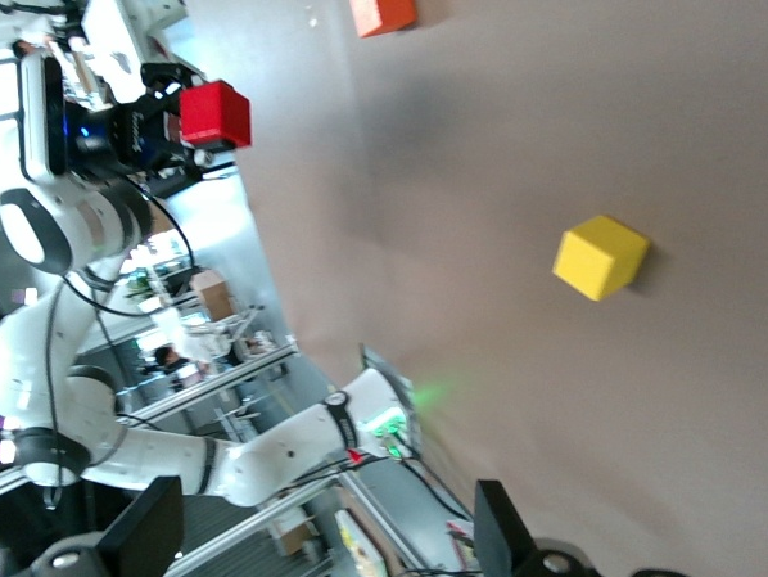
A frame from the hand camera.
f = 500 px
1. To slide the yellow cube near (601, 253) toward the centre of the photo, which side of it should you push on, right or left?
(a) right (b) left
(a) right
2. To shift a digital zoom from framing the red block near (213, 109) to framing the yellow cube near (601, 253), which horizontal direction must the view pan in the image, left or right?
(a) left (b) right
(b) right
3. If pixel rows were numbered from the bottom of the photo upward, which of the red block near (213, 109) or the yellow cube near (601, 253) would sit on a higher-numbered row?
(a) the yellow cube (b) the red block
(b) the red block
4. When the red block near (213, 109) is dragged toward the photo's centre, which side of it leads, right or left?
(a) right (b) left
(a) right
